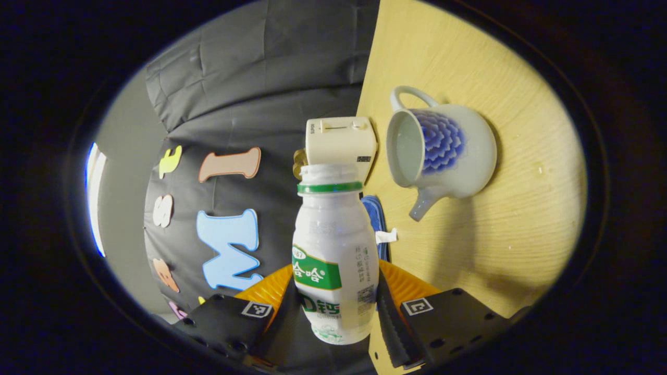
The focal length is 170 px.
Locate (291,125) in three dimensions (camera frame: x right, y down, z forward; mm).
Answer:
(-185, -329, 674)

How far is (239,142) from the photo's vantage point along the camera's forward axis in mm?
639

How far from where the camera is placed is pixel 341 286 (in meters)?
0.08

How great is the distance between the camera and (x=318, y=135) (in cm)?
36.1

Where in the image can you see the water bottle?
(336, 255)

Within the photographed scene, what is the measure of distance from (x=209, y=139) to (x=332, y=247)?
922 mm

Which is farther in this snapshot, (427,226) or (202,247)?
(202,247)

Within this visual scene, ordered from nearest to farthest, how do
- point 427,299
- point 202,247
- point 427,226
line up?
point 427,299, point 427,226, point 202,247

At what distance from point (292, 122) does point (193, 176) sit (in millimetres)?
550

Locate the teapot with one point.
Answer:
[443, 154]

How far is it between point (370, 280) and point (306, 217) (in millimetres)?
63

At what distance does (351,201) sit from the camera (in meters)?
0.10

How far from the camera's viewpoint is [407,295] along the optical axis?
0.08 m

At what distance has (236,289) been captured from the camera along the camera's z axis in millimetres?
438

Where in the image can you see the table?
(521, 234)

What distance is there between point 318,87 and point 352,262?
684mm

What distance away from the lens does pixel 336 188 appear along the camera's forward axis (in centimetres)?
8.9

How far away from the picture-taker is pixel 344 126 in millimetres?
369

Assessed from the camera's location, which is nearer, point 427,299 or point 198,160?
point 427,299

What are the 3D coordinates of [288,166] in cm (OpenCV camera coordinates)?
(-16.5, -10.2, 60.0)
